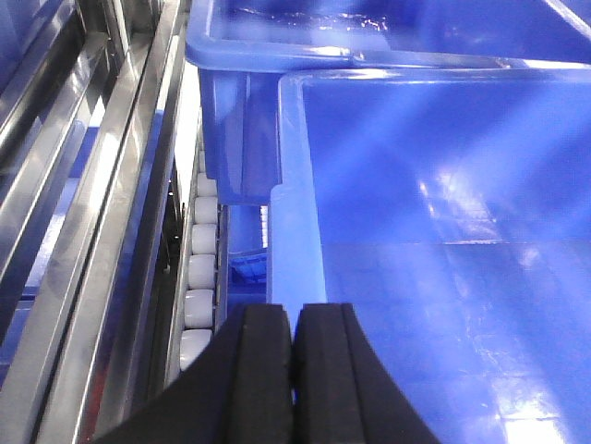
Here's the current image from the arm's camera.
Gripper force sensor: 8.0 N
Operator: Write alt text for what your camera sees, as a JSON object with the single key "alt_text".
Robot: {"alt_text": "Blue plastic bins beside metal rails and a row of small white rollers, with a dark gripper at the bottom edge."}
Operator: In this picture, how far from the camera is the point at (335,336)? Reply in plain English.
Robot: 95 millimeters or so.
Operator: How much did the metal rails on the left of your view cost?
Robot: I can't tell from a photo.
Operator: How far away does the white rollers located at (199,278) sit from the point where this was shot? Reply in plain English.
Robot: Approximately 405 millimeters.
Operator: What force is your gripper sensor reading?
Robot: My gripper force sensor reads 8.0 N.
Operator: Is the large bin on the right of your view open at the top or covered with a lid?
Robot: It is open at the top, with no lid on it.
